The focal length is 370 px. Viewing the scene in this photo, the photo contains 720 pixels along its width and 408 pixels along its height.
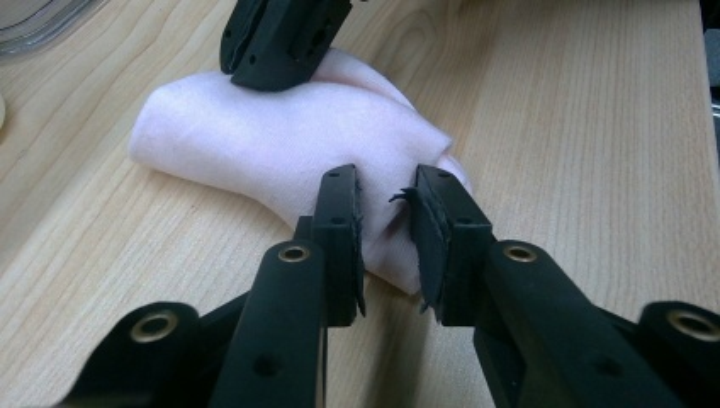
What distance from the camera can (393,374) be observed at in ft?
0.313

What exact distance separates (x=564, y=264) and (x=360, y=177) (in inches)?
2.62

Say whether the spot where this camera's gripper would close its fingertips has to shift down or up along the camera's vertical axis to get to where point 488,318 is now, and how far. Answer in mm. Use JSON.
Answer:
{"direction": "down", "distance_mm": 19}

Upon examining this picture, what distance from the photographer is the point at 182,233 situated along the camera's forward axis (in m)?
0.118

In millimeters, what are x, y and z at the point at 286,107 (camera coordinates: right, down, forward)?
(-21, -27, 102)

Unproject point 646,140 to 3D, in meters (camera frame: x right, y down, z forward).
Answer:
(0.101, -0.023, 0.129)

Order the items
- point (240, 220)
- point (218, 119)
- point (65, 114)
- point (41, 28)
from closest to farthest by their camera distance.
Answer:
point (218, 119), point (240, 220), point (65, 114), point (41, 28)

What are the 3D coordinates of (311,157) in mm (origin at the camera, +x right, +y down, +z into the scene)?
(-13, -12, 96)

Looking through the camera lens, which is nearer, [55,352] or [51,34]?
[55,352]

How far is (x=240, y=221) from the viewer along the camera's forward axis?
0.119 meters

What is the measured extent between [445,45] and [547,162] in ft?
0.226

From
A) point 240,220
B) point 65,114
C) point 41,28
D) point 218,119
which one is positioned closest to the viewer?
point 218,119

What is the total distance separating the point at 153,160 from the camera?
10.6 centimetres

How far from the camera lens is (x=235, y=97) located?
0.105 metres

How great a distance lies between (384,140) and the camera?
97 millimetres

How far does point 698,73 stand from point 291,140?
0.163 meters

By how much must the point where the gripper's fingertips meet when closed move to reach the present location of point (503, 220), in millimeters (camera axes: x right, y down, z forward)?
(35, 3, 5)

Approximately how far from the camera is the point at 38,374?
9.8 cm

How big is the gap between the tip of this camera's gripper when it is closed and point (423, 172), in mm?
26

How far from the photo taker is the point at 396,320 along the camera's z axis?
0.102 meters

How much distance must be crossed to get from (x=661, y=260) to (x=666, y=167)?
0.036 metres

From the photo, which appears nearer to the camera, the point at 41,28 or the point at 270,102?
the point at 270,102

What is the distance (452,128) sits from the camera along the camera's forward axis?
13.5cm

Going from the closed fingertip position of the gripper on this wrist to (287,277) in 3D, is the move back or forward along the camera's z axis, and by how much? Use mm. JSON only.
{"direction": "back", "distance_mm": 55}

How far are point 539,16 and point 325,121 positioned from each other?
129mm

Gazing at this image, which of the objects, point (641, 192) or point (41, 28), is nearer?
point (641, 192)

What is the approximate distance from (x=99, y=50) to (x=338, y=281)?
0.564 feet
